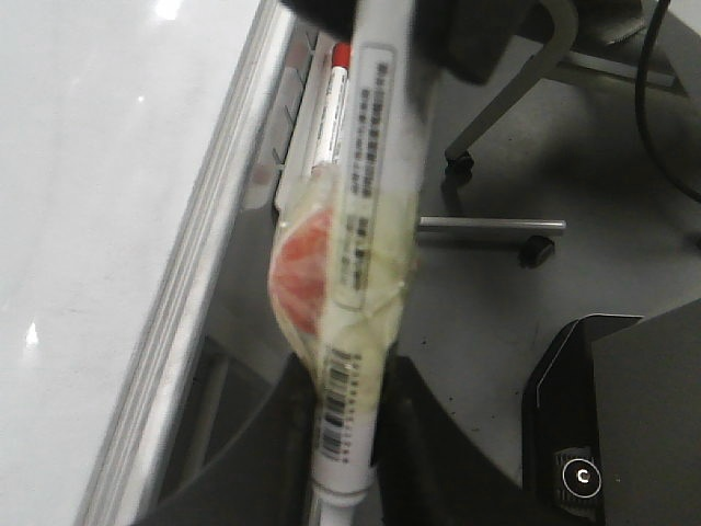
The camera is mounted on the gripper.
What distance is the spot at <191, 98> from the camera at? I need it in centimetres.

23.2

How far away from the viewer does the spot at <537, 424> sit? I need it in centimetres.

88.0

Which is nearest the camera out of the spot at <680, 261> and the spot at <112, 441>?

spot at <112, 441>

